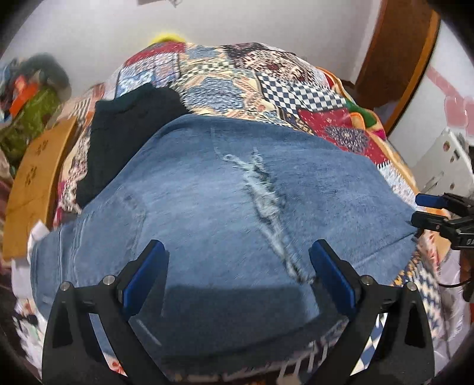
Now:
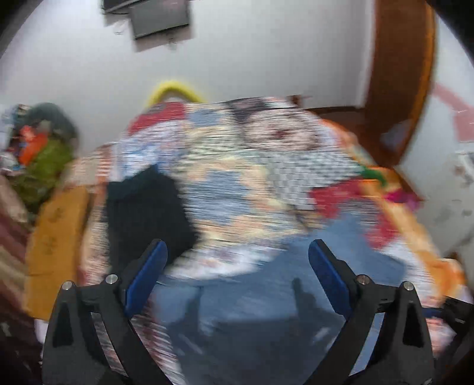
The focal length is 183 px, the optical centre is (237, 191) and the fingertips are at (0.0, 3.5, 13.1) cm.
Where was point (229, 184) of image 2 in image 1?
[226, 87]
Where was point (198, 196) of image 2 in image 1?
[195, 94]
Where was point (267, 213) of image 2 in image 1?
[259, 110]
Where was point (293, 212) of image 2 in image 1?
[282, 113]
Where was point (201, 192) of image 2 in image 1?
[198, 91]
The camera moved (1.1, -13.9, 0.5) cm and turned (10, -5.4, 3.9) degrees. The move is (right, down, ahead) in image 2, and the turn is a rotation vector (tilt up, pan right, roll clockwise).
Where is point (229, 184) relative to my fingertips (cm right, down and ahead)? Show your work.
Match in image 1: (226, 87)
Lens distortion: too large to triangulate
Estimated depth ≈ 35.7 cm
Right of the camera ≈ -1.5 cm
Down from the camera ≈ -1.2 cm
From the fingertips = (right, down, depth) - fingertips = (-1.5, -1.2, 35.7) - (0.0, 3.5, 13.1) = (-1.5, -4.7, 22.6) cm
Between the fingers? no
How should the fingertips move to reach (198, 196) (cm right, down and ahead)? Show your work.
Match in image 1: (195, 94)
Lens distortion: too large to triangulate
Estimated depth ≈ 34.7 cm
Right of the camera = (x - centre x) · depth / focal length = (198 - 237) · 34.7 / 183 = -7.4 cm
Down from the camera = (y - centre y) · depth / focal length = (196 - 191) · 34.7 / 183 = 0.9 cm
From the fingertips = (right, down, depth) - fingertips = (-7.4, 0.9, 34.7) - (0.0, 3.5, 13.1) = (-7.4, -2.6, 21.6) cm
Between the fingers? no
